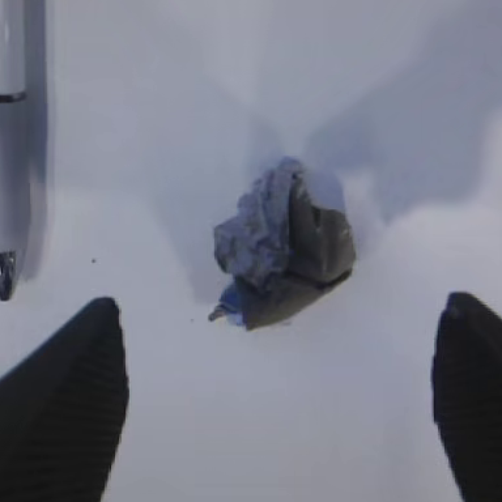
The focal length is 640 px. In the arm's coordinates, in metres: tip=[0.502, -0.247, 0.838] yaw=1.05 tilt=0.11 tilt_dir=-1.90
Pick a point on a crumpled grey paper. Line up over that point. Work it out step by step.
Crumpled grey paper: pixel (281, 242)
Going straight down, the gripper lands at: (283, 253)
Gap right in the image ≈ -0.001 m
Gap up in the image ≈ 0.000 m
Image right, in the arm's axes = (cos(yaw), sin(yaw)) = (cos(1.05), sin(1.05)) = (0.498, 0.867)
Image up, in the arm's axes = (-sin(yaw), cos(yaw)) = (-0.867, 0.498)
Move = gap right × image right + gap up × image up = -0.001 × (0.498, 0.867) + 0.000 × (-0.867, 0.498) = (0.000, -0.001) m
Goal = tip + move = (0.502, -0.247) + (0.000, -0.001) = (0.502, -0.248) m
Distance to move = √(0.000² + (-0.001)²) = 0.001 m
Lined up already (within 0.02 m)? 0.001 < 0.02, so yes
